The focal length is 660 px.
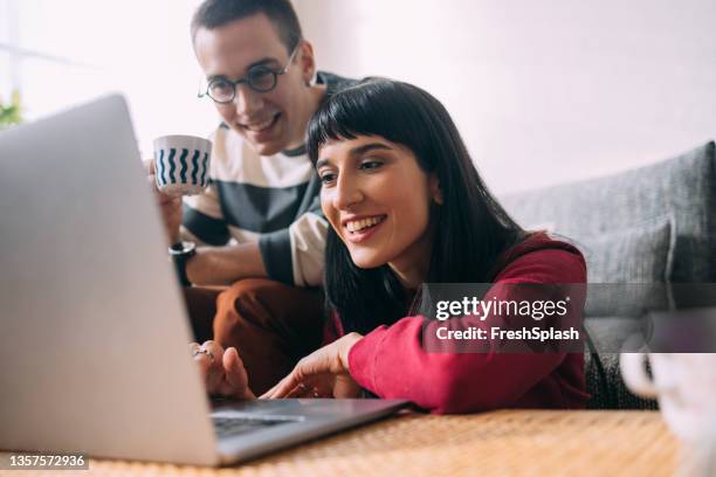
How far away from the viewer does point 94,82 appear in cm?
267

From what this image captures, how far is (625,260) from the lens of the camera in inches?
64.9

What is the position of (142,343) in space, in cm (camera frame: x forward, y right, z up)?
(44, -14, -7)

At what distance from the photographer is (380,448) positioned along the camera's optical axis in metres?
0.52

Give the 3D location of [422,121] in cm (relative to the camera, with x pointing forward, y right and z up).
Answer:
(113, 11, 20)

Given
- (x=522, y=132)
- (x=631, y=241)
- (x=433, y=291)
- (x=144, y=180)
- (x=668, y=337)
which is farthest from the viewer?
(x=522, y=132)

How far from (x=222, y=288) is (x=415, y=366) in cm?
93

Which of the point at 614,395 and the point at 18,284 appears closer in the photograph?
the point at 18,284

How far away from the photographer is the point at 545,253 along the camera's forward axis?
946mm

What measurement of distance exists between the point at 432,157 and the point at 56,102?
1959 millimetres

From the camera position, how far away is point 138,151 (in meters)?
0.44

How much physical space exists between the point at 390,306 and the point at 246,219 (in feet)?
2.05

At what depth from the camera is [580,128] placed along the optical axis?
2252 millimetres

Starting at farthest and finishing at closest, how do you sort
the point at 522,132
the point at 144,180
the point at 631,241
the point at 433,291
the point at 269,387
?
the point at 522,132, the point at 631,241, the point at 269,387, the point at 433,291, the point at 144,180

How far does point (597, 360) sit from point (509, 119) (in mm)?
1288

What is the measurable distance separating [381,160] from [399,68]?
185 cm

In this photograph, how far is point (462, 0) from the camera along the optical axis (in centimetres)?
262

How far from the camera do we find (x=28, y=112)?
2.43 m

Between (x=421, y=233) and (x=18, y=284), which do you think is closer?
(x=18, y=284)

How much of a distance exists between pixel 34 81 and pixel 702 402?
2650 millimetres

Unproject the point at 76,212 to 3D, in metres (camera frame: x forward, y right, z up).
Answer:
(0.46, -0.19, 0.02)

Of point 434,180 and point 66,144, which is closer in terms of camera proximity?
point 66,144

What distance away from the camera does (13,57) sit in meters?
2.44
